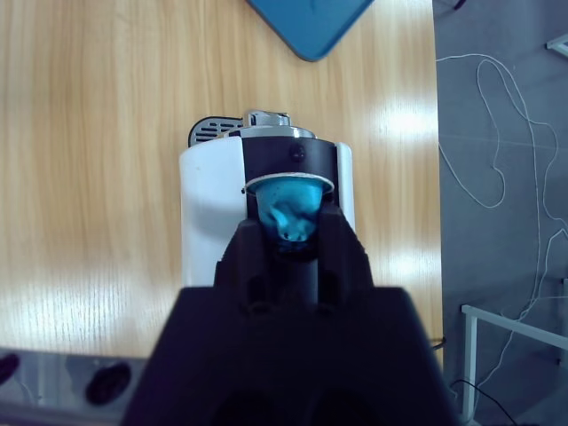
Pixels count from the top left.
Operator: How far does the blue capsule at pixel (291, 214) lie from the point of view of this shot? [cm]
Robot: It's about 10 centimeters away.
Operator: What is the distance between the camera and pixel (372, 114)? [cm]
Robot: The depth is 40 centimeters.
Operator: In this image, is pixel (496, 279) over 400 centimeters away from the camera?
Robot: no
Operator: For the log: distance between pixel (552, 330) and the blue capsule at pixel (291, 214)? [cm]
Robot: It comes to 297 centimeters.
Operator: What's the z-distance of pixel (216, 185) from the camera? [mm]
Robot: The camera is 119 millimeters from pixel (216, 185).
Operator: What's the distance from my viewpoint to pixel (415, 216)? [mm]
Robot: 445 millimeters.
